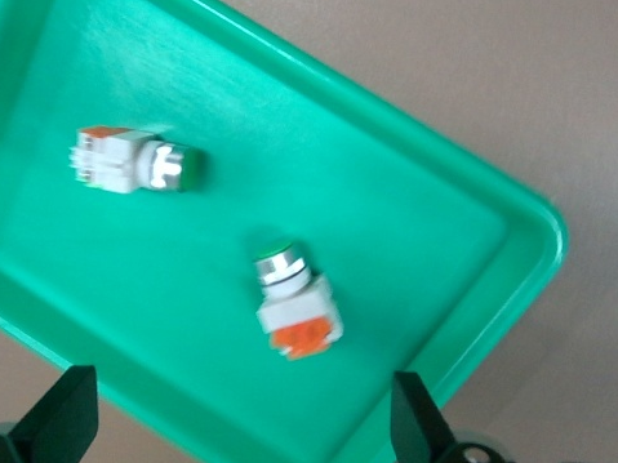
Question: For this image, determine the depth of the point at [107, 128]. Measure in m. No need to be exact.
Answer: 0.28 m

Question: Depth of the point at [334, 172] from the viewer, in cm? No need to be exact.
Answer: 29 cm

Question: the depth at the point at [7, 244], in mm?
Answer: 329 mm

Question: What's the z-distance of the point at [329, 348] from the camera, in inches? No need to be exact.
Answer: 13 in

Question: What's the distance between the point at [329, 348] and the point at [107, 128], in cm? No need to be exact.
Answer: 19 cm

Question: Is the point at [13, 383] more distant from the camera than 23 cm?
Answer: Yes

